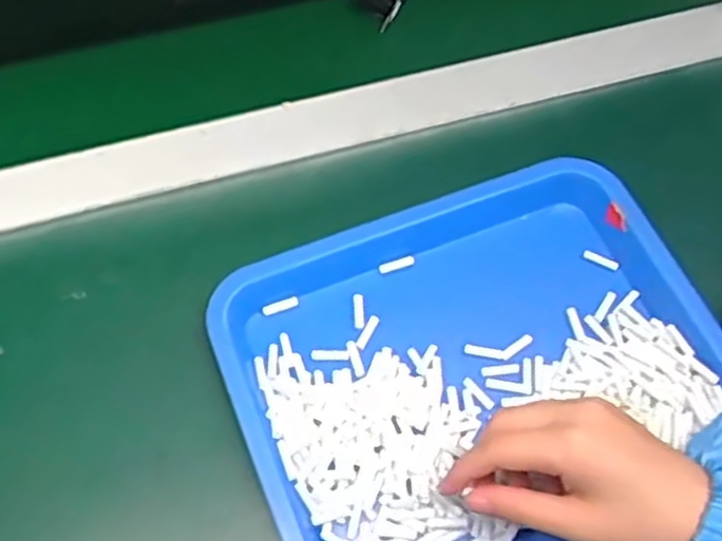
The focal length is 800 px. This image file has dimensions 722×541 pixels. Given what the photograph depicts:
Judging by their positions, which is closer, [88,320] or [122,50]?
[88,320]

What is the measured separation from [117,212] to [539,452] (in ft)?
1.050

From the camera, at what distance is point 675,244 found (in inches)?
21.75

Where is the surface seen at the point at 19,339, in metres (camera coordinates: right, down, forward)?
(-0.220, 0.044, 0.505)

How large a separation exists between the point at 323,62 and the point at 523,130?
0.174 metres

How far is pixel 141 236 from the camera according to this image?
53.3 centimetres

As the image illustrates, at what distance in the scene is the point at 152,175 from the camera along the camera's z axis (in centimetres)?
56.0

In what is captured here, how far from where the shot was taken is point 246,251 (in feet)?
1.786

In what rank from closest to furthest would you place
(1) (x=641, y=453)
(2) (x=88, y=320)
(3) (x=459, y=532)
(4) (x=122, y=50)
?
1. (1) (x=641, y=453)
2. (3) (x=459, y=532)
3. (2) (x=88, y=320)
4. (4) (x=122, y=50)

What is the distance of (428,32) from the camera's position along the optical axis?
0.646 m

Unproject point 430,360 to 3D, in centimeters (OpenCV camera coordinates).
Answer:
(4.2, 5.5, 49.2)

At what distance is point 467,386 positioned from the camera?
49.1 cm

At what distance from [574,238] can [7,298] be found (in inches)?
14.87

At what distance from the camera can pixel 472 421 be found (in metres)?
0.479

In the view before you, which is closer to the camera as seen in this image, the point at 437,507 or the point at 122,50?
the point at 437,507

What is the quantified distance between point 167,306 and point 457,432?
20.7 cm

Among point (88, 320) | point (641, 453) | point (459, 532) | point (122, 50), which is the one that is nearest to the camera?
point (641, 453)

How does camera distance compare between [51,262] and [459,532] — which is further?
[51,262]

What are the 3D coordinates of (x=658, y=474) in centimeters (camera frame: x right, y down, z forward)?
(14.5, 10.0, 39.6)

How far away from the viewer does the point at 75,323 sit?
0.514 metres

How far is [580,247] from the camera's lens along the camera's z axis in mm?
541

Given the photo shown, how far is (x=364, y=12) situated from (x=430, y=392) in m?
0.320

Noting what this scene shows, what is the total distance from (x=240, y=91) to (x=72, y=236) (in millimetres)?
205
